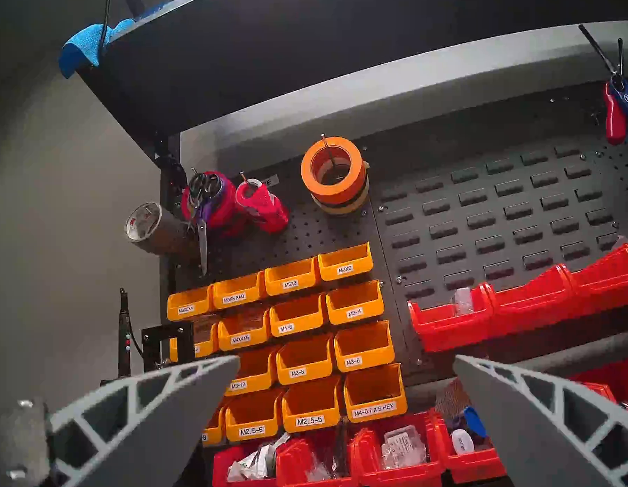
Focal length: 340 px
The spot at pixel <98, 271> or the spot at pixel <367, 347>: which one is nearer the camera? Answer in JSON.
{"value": "spot at pixel <367, 347>"}

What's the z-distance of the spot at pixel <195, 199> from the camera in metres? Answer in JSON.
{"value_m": 0.65}

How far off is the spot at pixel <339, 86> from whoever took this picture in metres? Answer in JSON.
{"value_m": 0.96}

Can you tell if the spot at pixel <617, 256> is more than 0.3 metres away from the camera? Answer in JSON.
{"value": true}

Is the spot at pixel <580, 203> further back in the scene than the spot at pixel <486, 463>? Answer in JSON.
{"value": true}

